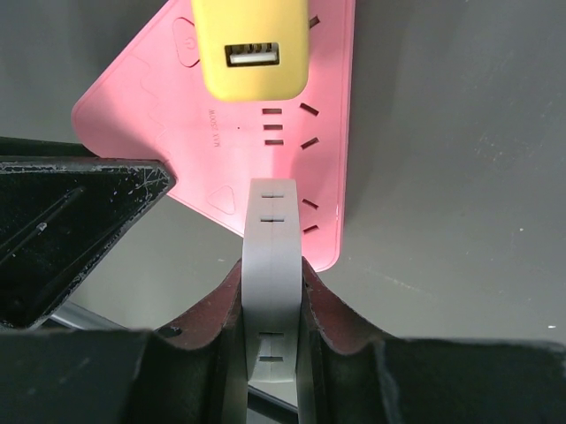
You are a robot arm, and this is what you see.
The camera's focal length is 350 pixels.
- How far is the yellow block @ column 252, row 53 located from the white adapter @ column 271, row 225? A rough figure will do.
- 5 cm
- How long would the white adapter be if I held it up to a ruler? A rough figure will do.
- 7 cm
- I'm wondering whether the white adapter is less wide than 4 cm. True or false?
- true
